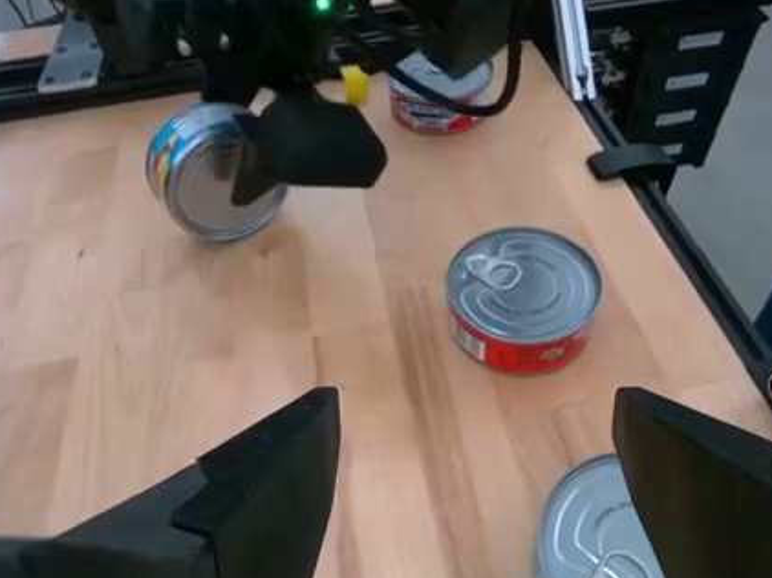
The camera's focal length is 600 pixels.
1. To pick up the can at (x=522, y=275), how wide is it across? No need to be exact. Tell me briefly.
The can at (x=522, y=275) is approximately 8 centimetres in width.
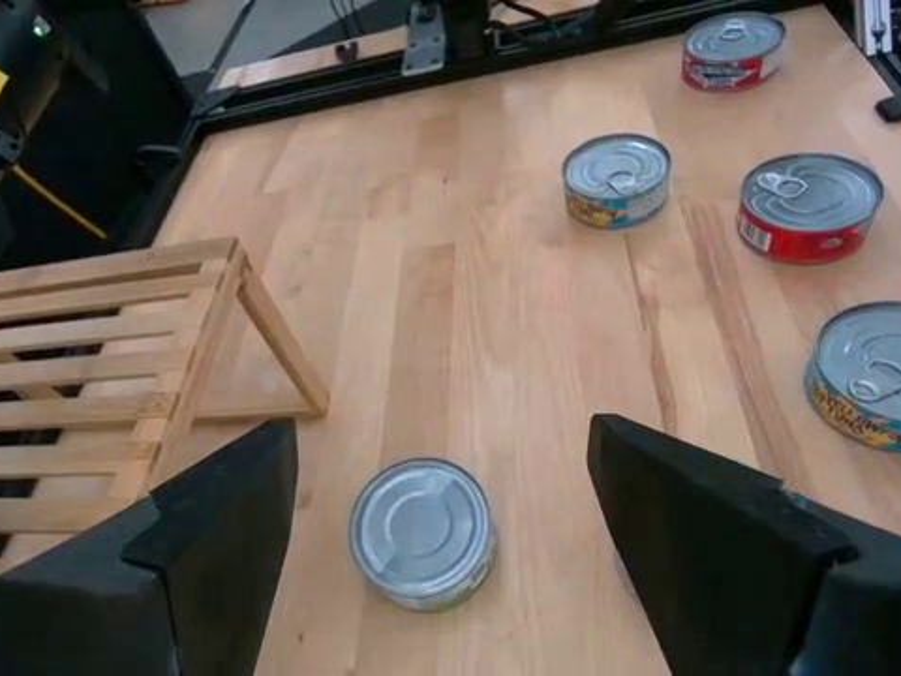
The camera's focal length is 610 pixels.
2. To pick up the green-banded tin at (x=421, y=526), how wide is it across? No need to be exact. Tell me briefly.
The green-banded tin at (x=421, y=526) is approximately 9 centimetres in width.
